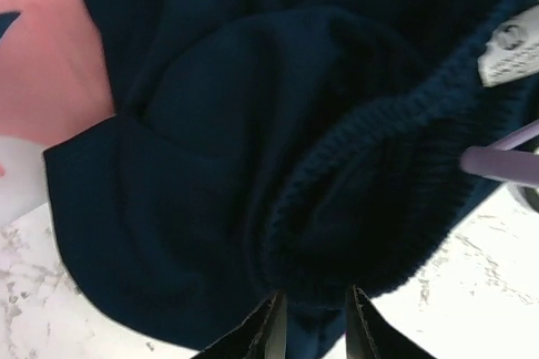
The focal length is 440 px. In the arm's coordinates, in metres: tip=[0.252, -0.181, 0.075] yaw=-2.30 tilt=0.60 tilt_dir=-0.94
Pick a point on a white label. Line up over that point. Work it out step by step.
White label: pixel (527, 41)
Going straight down, the gripper lands at: (312, 289)
Gap right in the image ≈ 0.076 m
Gap up in the image ≈ 0.084 m
Image right, in the arm's axes = (cos(yaw), sin(yaw)) = (cos(-2.30), sin(-2.30)) = (-0.666, -0.746)
Image up, in the arm's axes = (-sin(yaw), cos(yaw)) = (0.746, -0.666)
Move = gap right × image right + gap up × image up = 0.076 × (-0.666, -0.746) + 0.084 × (0.746, -0.666) = (0.012, -0.113) m
Goal = tip + move = (0.252, -0.181) + (0.012, -0.113) = (0.264, -0.294) m
Length of the move = √(0.012² + (-0.113)²) = 0.114 m
Lined up already (within 0.02 m)? 0.114 ≥ 0.02, so no
